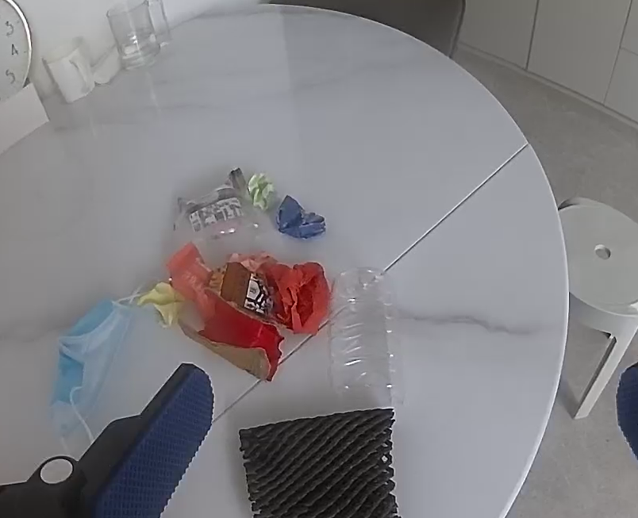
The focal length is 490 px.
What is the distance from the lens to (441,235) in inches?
20.83

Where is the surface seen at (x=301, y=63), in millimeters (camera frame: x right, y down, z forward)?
(-39, -333, 799)

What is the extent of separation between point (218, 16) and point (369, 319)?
83.7cm

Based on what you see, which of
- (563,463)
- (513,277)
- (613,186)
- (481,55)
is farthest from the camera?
(481,55)

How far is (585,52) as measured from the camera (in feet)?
5.579

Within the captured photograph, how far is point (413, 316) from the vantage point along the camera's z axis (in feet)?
1.544

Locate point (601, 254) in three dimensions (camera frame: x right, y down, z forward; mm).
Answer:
(559, -5, 861)

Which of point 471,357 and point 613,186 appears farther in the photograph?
point 613,186

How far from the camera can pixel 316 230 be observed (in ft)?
1.778

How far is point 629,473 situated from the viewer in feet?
3.103

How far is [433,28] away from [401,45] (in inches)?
2.77

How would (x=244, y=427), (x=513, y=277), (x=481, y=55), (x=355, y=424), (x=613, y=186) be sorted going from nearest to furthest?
(x=355, y=424), (x=244, y=427), (x=513, y=277), (x=613, y=186), (x=481, y=55)

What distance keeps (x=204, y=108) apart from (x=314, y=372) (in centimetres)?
48.7

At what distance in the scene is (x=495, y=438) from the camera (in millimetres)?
382

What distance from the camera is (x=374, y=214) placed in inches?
22.04

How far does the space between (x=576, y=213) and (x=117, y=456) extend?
3.394ft

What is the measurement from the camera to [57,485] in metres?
0.074

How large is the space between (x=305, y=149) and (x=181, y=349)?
0.315m

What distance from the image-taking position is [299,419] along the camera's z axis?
39.7 centimetres

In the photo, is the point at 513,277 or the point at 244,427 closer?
the point at 244,427

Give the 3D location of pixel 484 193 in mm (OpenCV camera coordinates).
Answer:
(197, -79, 560)

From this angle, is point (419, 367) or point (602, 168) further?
point (602, 168)

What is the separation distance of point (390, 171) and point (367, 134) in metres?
0.083
